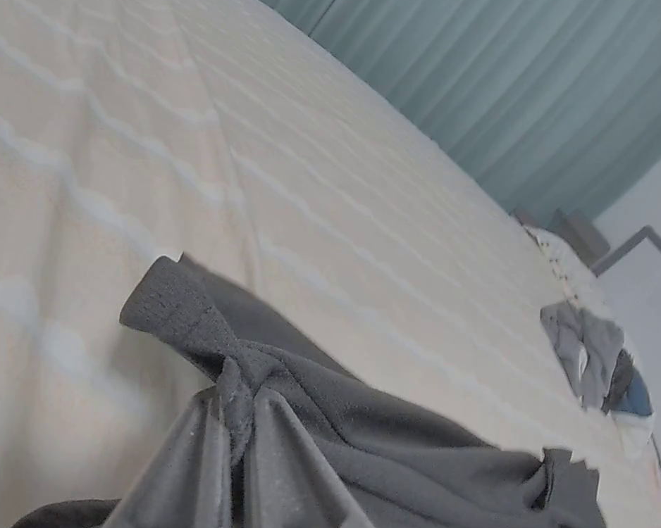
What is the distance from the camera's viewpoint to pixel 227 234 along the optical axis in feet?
0.774

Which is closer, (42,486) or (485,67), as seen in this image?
(42,486)

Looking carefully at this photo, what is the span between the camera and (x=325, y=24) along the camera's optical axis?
131.6cm

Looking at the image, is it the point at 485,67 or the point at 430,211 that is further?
the point at 485,67

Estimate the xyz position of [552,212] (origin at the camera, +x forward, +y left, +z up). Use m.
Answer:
(1.781, -1.143, 0.227)

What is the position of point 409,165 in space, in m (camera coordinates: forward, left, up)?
(0.748, -0.168, 0.197)

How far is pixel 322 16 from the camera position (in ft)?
4.251

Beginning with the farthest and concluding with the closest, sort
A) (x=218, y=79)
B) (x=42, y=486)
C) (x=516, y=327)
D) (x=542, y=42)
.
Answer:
(x=542, y=42) → (x=516, y=327) → (x=218, y=79) → (x=42, y=486)

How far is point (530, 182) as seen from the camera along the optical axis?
1.691 meters

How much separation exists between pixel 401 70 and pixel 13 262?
1.592 metres

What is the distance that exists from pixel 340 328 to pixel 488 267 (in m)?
0.505

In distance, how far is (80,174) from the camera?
6.78 inches

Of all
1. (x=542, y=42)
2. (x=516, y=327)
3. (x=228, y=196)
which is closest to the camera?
(x=228, y=196)

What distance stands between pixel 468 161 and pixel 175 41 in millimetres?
1546

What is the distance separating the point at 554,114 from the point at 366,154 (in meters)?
1.399

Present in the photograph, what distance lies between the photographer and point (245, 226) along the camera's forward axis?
0.801ft

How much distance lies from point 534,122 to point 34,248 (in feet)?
6.064

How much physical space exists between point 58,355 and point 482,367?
40.1cm

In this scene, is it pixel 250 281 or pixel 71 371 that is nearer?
pixel 71 371

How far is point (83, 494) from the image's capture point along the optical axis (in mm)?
101

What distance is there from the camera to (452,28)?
1.303 metres

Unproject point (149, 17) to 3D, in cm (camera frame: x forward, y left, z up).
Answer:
(36.1, 21.9, 31.4)

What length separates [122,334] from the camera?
14.8 cm
